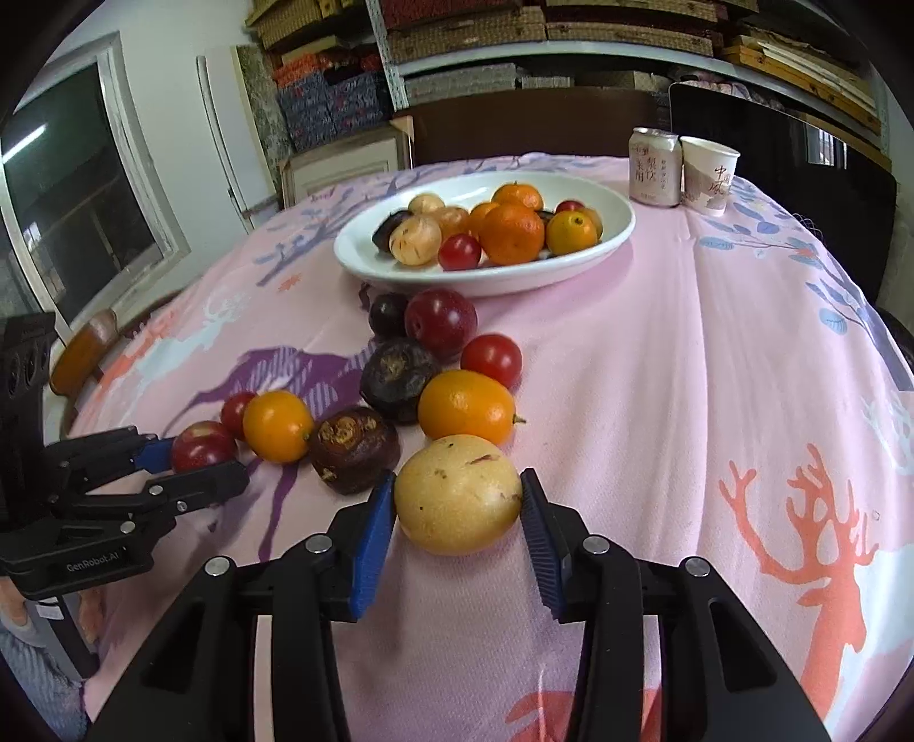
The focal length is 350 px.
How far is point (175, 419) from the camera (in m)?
0.213
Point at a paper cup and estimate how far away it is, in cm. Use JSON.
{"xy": [709, 163], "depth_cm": 24.2}
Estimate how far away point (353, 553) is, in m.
0.074
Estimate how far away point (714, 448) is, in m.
0.125
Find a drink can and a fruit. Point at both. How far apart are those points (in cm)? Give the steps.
Drink can: at (655, 153), depth ≈ 27.1 cm
Fruit: at (458, 495), depth ≈ 10.0 cm
Offset across the image ≈ 35.4 cm
Depth offset = 27.1 - 10.0 = 17.1 cm
Distance = sqrt(offset across the image^2 + depth offset^2) = sqrt(35.4^2 + 17.1^2) = 39.3 cm
